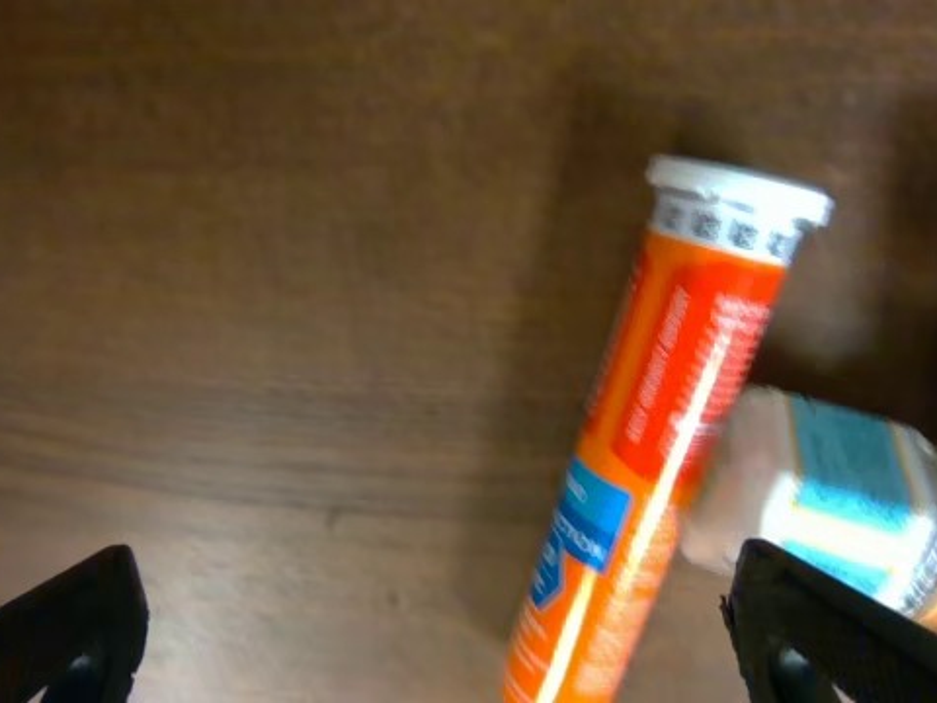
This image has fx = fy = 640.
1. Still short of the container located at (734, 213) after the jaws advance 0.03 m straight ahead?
yes
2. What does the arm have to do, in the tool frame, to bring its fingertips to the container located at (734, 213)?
right 0.053 m; up 0.045 m; forward 0.042 m
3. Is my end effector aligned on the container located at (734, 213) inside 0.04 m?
no
